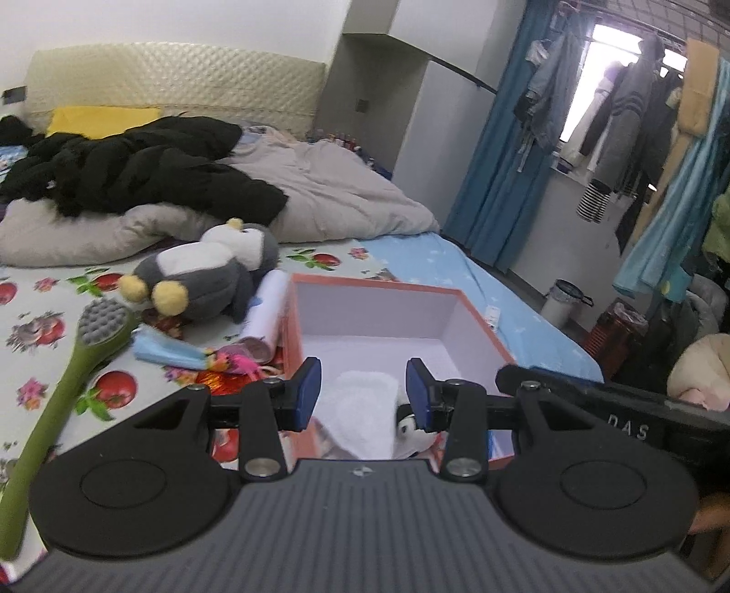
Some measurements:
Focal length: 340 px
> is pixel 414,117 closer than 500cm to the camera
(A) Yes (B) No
A
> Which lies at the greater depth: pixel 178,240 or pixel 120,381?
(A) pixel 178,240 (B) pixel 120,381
A
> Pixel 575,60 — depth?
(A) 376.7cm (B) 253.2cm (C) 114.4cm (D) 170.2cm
C
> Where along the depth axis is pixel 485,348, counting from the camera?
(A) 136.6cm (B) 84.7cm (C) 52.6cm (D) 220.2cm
C
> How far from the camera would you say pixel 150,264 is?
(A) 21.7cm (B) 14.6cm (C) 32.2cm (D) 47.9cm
D
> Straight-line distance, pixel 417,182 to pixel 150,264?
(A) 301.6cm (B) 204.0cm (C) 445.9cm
B
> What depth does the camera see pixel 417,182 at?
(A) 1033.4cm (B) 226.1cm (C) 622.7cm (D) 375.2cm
B
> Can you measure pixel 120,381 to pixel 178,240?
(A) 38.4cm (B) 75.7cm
A
